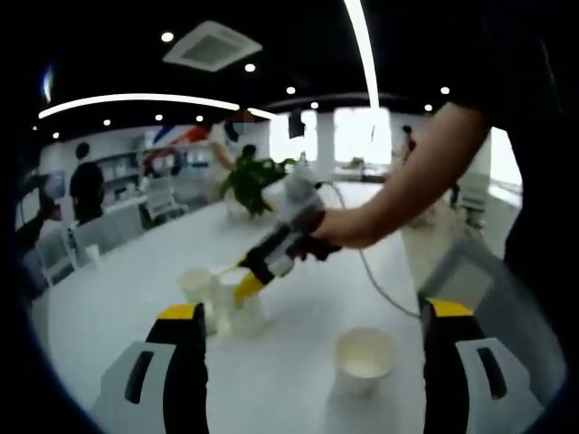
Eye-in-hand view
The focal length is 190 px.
depth of the surface at [324, 108]: 459.5 cm
the surface at [171, 200] compared to the surface at [387, 219], nearer: the surface at [387, 219]
the surface at [298, 352] distance to camera: 25.9 cm
